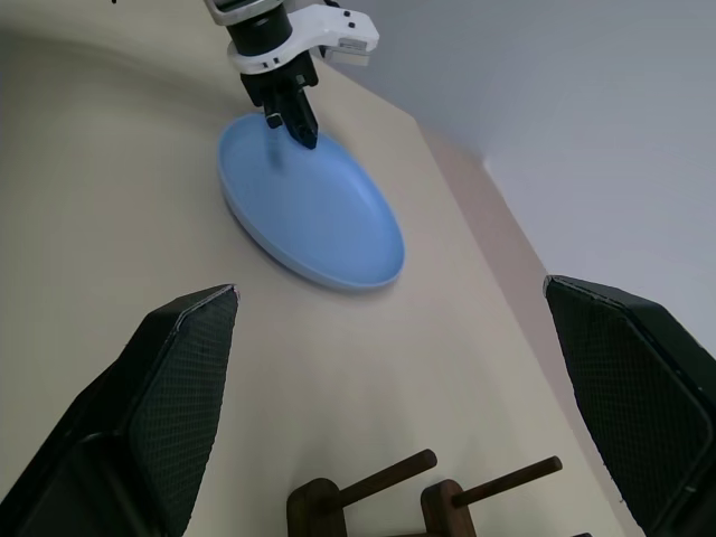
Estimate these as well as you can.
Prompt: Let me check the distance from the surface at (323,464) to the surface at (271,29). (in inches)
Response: Roughly 11.7 inches.

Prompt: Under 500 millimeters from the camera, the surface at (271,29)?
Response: yes

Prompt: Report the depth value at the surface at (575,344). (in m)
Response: Roughly 0.089 meters.

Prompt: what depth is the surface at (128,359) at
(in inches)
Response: Around 2.6 inches.

